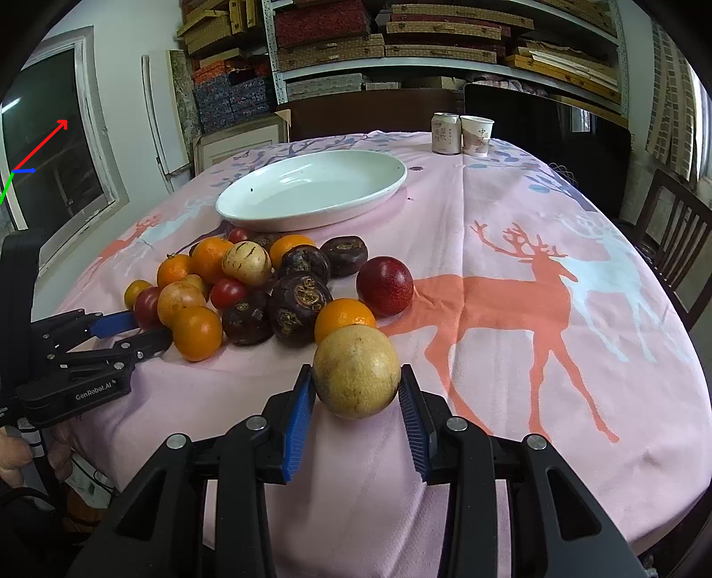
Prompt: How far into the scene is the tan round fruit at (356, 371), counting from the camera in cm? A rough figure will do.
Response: 10 centimeters

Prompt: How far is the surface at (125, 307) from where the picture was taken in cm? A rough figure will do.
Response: 22 centimeters

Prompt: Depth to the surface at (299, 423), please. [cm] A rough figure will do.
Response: 8 centimeters

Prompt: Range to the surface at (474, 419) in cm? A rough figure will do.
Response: 12 centimeters

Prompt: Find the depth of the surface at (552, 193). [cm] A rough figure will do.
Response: 31 centimeters

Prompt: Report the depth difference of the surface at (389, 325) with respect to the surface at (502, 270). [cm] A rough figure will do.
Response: -3 centimeters

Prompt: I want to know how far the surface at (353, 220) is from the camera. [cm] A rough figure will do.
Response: 29 centimeters

